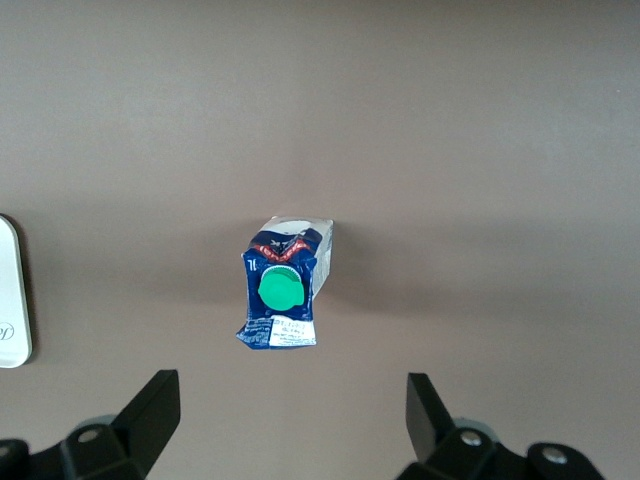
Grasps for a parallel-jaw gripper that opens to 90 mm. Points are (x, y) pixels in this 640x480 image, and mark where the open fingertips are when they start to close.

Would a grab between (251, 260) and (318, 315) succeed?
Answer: No

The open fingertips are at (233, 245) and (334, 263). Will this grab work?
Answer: Yes

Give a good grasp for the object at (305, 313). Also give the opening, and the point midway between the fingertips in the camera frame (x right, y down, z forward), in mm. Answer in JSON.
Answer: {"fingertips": [[242, 287], [328, 289]], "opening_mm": 71, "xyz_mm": [-31, 38, 317]}

